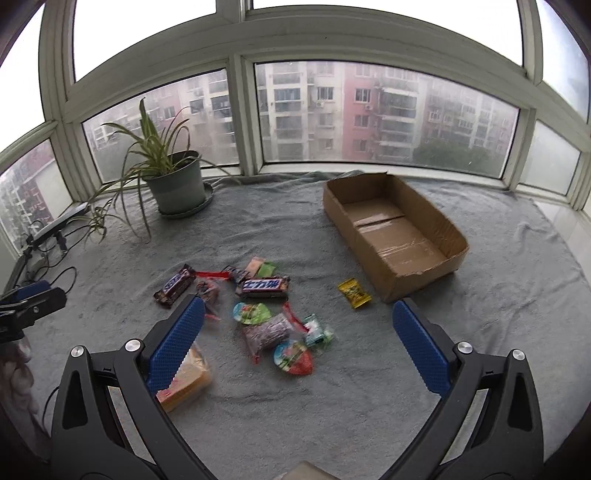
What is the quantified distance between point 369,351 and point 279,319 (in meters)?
0.120

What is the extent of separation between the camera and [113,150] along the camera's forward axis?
0.575 m

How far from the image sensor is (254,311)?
0.281 meters

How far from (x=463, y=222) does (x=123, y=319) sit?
703 millimetres

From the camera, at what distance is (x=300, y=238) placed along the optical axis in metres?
0.407

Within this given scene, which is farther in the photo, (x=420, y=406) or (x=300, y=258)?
(x=300, y=258)

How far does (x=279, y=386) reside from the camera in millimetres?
216

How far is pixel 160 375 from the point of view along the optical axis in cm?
6.1

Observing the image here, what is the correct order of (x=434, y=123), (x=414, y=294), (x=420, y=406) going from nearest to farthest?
1. (x=420, y=406)
2. (x=414, y=294)
3. (x=434, y=123)

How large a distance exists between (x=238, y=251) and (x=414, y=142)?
543 mm

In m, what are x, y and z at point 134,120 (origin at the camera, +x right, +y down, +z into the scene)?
(-0.507, -0.354, 0.511)

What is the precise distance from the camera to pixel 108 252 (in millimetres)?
396

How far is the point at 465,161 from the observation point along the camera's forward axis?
55.3 cm

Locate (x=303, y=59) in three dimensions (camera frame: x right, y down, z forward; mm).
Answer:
(16, -402, 414)

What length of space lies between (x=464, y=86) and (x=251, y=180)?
66.9cm

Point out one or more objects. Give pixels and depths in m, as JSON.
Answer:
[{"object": "potted plant", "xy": [177, 185], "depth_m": 0.426}, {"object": "open cardboard box", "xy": [392, 233], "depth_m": 0.404}, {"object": "bench", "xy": [332, 406], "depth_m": 0.194}]

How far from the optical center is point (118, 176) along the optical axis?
2.124ft

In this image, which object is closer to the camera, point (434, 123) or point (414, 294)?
point (414, 294)
